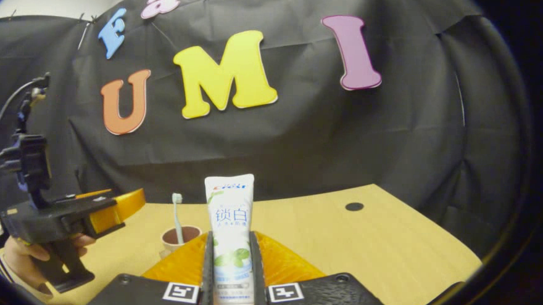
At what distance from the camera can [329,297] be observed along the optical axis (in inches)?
2.19

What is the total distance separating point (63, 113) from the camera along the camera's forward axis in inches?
22.85

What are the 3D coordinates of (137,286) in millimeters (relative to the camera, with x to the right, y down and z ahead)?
(-48, 61, 49)

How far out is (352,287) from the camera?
6.1 centimetres

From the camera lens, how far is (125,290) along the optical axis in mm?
44

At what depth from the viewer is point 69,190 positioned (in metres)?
0.610

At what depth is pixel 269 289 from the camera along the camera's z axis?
6.2cm

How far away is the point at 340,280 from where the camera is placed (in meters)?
0.067

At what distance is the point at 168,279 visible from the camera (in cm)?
6.6

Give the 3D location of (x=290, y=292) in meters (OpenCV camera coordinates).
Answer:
(0.011, 0.060, 0.060)

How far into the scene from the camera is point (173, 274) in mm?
72
